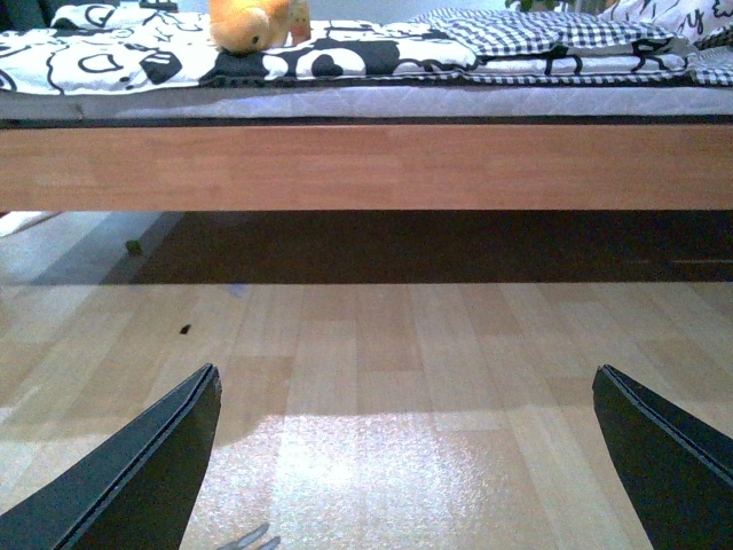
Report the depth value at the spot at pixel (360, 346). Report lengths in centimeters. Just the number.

95.6

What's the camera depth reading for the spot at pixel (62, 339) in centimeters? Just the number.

95.7

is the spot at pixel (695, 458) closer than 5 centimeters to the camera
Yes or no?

No

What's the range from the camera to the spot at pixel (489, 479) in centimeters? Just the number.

67.2

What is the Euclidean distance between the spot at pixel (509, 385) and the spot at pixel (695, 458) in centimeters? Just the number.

83.0

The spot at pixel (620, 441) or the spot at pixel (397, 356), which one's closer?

spot at pixel (620, 441)

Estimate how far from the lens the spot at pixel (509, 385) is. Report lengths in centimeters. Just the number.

85.7

